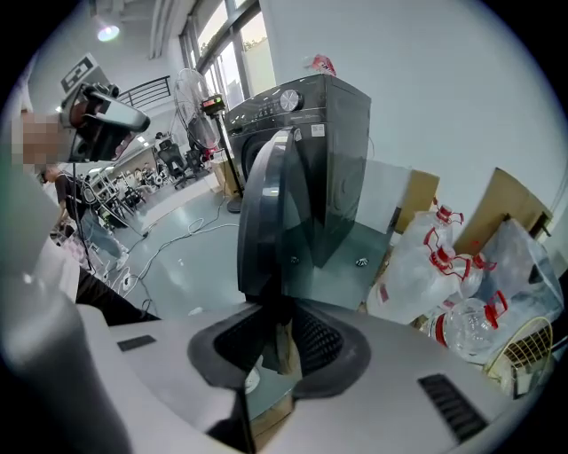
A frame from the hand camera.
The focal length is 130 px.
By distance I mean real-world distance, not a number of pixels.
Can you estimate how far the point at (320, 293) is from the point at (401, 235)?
Roughly 80.8 cm
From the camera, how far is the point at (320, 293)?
Roughly 65.3 cm
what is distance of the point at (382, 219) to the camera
Roughly 81.5 cm
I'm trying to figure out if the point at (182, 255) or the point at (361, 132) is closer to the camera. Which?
The point at (361, 132)
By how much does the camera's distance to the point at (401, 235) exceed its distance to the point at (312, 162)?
Roughly 46.2 cm
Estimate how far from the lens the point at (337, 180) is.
Roughly 44.2 cm
